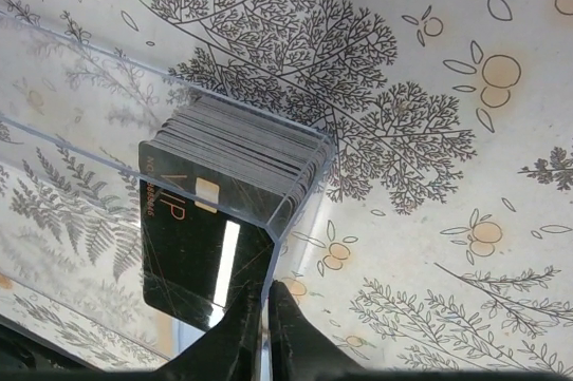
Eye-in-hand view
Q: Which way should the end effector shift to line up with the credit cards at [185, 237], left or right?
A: left
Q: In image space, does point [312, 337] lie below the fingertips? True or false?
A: true
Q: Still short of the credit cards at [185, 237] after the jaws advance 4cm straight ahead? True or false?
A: false
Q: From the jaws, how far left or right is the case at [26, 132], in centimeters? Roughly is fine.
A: 13cm left
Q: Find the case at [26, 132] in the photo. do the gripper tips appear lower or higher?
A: lower
